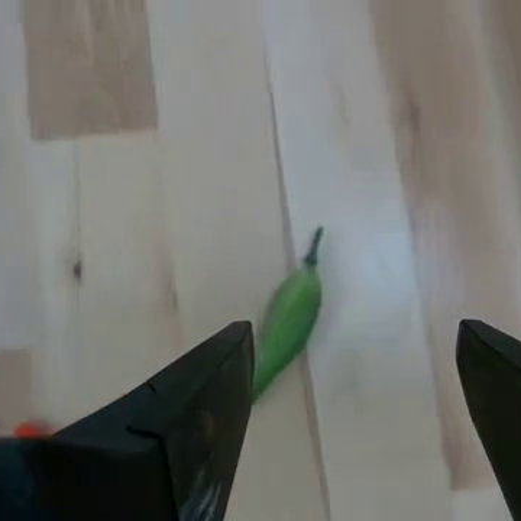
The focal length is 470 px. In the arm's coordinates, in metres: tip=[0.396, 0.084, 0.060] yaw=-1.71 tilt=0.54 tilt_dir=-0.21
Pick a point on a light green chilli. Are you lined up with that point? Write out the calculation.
Light green chilli: pixel (288, 314)
Going straight down, the gripper lands at: (333, 344)
Error right in the picture ≈ -0.017 m
Error up in the picture ≈ 0.010 m
Picture right, in the arm's axes = (cos(yaw), sin(yaw)) = (cos(-1.71), sin(-1.71)) = (-0.139, -0.990)
Picture up, in the arm's axes = (-sin(yaw), cos(yaw)) = (0.990, -0.139)
Move = error right × picture right + error up × picture up = -0.017 × (-0.139, -0.990) + 0.010 × (0.990, -0.139) = (0.012, 0.015) m
New position = tip + move = (0.396, 0.084) + (0.012, 0.015) = (0.408, 0.099) m
Distance to move = √(0.012² + 0.015²) = 0.019 m
Lined up (within 0.02 m)? 0.019 < 0.02, so yes
